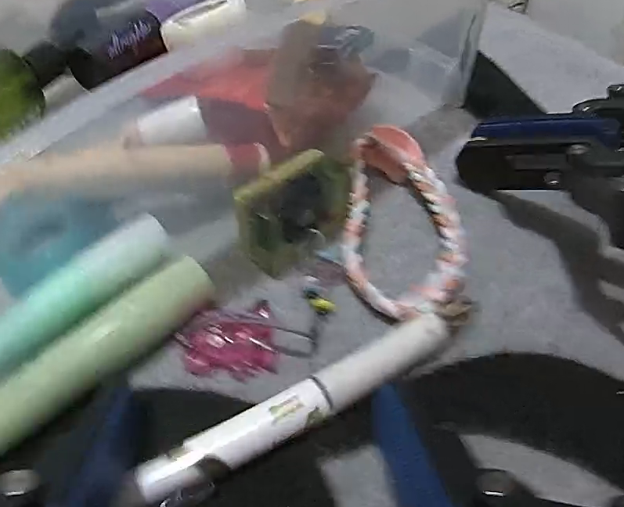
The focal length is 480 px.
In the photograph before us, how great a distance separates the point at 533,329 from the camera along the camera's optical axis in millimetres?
139

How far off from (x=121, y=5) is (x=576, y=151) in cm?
22.2

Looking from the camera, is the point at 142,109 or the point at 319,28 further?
the point at 319,28

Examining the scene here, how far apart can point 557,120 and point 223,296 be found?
0.444 ft

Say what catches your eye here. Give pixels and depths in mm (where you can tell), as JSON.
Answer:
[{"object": "mint tube", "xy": [63, 294], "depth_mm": 112}, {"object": "white marker", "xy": [298, 404], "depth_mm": 113}, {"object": "green tube", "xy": [55, 380], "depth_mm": 111}, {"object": "clear plastic bin", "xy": [463, 20]}]

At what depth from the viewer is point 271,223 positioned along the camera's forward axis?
14.0cm

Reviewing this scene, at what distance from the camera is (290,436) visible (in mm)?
114

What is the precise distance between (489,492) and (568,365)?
0.076 metres

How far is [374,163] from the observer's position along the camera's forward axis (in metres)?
0.178

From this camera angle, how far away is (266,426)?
0.110m

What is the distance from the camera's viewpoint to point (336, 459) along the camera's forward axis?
114mm

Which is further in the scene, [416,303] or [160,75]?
[416,303]

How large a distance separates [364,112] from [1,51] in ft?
0.530

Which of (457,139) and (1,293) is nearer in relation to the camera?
(1,293)

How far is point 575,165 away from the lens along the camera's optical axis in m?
0.134

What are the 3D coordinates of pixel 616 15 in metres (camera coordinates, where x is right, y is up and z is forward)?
(0.821, 0.623, 0.967)

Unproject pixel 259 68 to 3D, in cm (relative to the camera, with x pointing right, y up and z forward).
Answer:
(-1.2, 4.6, 11.4)

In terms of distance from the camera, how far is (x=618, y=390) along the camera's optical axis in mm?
125
